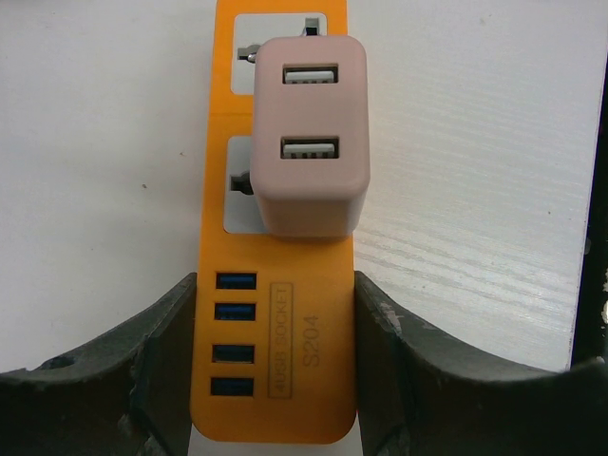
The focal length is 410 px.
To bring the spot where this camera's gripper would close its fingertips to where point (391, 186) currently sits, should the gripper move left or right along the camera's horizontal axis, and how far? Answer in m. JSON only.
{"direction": "right", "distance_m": 0.045}

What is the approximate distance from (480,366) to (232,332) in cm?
7.3

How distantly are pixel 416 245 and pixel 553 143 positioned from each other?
0.070 m

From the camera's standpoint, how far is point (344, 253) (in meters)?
0.127

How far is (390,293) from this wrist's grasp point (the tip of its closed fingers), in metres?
0.043

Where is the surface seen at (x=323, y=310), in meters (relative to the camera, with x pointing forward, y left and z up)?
(0.123, -0.006, -0.025)

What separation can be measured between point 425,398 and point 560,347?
0.352 feet

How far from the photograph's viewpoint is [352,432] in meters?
0.143

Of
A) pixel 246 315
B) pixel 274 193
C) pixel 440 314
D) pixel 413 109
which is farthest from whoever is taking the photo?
pixel 413 109

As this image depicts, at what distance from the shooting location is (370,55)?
18.0 centimetres

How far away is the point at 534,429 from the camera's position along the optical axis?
0.046 meters

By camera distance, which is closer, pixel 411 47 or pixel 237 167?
pixel 237 167

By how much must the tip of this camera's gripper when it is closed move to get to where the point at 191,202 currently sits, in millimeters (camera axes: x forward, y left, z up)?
(17, 36, 29)

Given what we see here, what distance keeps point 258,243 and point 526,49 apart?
145 millimetres

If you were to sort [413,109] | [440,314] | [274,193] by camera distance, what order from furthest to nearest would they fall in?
1. [413,109]
2. [440,314]
3. [274,193]

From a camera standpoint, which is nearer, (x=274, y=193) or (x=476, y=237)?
(x=274, y=193)

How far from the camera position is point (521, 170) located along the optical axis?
166 millimetres

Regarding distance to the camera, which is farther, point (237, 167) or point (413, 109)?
point (413, 109)

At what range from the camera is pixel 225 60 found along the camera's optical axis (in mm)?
144

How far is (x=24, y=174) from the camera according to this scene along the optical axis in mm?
171

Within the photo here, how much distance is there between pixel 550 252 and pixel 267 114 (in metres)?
0.125

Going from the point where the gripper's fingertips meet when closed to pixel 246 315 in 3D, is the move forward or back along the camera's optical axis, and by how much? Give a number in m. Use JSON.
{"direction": "back", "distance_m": 0.026}

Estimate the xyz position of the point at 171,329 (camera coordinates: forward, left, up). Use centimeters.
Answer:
(9.5, 3.1, -2.4)

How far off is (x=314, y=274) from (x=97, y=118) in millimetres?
125

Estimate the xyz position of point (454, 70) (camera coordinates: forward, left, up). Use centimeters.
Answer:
(17.7, -6.4, 6.7)

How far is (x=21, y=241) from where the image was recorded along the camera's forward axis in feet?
0.537

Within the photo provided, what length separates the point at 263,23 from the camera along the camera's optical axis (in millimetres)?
148
